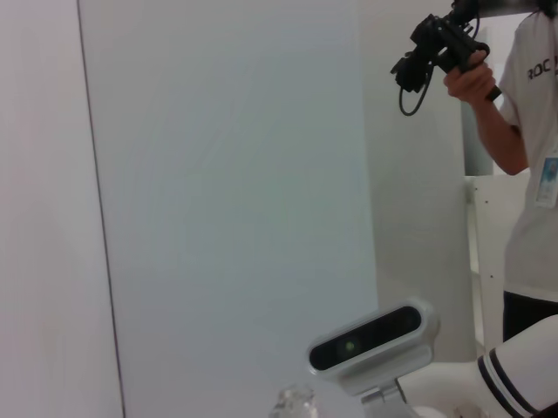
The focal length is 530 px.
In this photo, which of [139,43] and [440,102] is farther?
[440,102]

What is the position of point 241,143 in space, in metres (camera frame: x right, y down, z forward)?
(-0.046, -0.098, 0.760)

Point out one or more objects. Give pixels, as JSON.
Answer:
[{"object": "glasses", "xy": [294, 404]}]

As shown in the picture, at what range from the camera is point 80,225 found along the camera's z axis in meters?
0.716

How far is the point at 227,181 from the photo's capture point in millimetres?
765

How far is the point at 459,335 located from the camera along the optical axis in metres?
1.809

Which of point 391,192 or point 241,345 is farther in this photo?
point 391,192

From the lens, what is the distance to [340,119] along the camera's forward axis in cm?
75.0

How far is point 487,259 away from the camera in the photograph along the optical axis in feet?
5.638

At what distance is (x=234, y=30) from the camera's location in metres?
0.749

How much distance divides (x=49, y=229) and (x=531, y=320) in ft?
2.853

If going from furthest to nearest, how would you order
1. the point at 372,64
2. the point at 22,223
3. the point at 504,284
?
the point at 372,64
the point at 504,284
the point at 22,223

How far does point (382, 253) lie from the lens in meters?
1.794

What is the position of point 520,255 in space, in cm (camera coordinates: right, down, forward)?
(47.4, 8.5, 102.9)

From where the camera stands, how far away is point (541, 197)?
96.6 centimetres

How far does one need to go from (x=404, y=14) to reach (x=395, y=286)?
90.5 cm

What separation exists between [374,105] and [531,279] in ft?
2.995

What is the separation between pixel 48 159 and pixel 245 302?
329 mm
